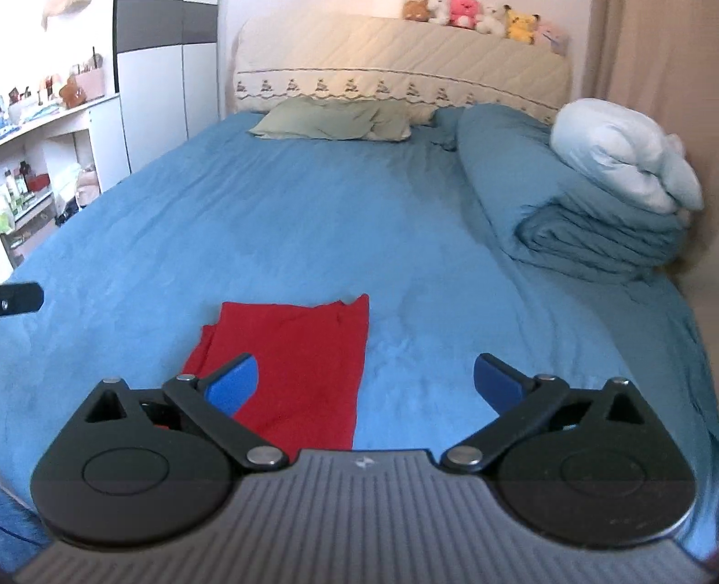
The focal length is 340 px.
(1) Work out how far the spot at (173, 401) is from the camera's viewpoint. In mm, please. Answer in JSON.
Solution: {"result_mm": 76}
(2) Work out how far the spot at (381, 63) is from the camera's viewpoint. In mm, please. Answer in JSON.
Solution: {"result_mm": 1617}
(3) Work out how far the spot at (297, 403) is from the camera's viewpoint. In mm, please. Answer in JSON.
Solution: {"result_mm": 388}
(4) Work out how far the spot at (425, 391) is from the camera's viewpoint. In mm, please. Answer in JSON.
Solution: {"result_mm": 461}
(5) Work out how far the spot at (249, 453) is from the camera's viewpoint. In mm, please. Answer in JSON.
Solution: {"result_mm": 60}
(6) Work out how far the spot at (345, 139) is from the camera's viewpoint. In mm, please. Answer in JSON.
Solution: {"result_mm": 1443}
